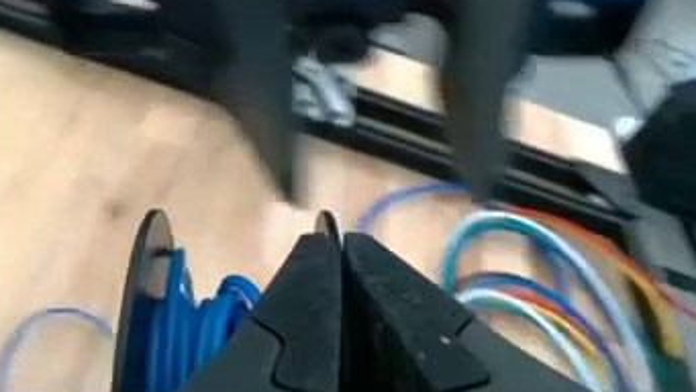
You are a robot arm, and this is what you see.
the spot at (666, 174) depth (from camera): 212.1 cm
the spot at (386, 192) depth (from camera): 58.8 cm
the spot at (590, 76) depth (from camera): 270.9 cm
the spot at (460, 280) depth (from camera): 53.7 cm
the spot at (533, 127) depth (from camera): 73.2 cm
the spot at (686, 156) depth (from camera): 206.8 cm
